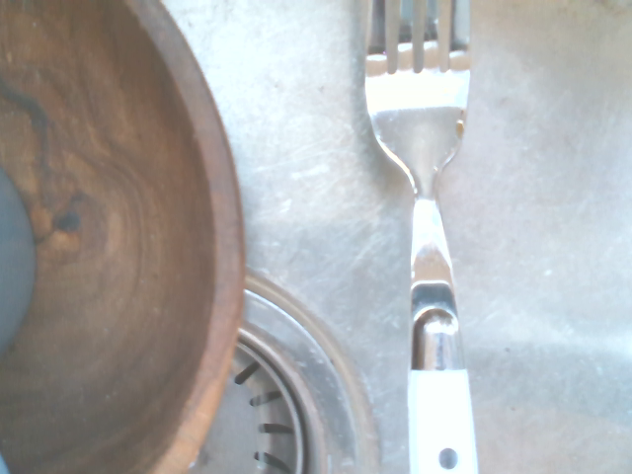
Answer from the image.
Query: does pixel (291, 201) sit further than 0.4 meters away from the lens
(yes/no)
Result: No.
Query: What depth would a depth sensor at the camera report for pixel (485, 248)?
Result: 0.157 meters.
Query: How much distance lies between pixel (528, 122) and pixel (485, 248), point to point?
Result: 0.034 meters.
Query: What's the depth of pixel (495, 194) in this frame?
Result: 0.157 meters.
